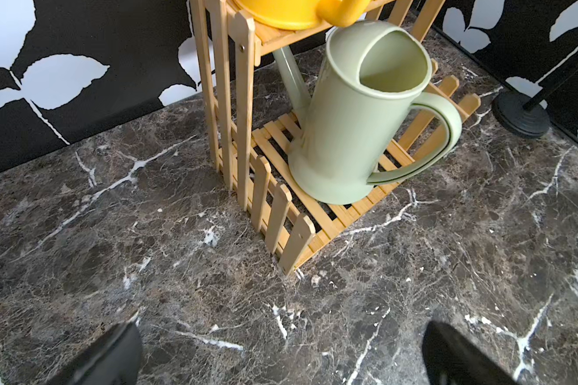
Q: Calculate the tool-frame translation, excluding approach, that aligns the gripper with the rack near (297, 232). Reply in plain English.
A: You'd move 0.018 m right and 0.099 m down.
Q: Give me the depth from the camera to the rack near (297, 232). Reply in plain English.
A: The depth of the rack is 0.296 m.
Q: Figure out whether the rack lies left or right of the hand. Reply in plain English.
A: The rack lies to the gripper's right.
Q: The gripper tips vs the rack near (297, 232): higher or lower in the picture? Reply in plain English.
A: The gripper tips are lower in the picture.
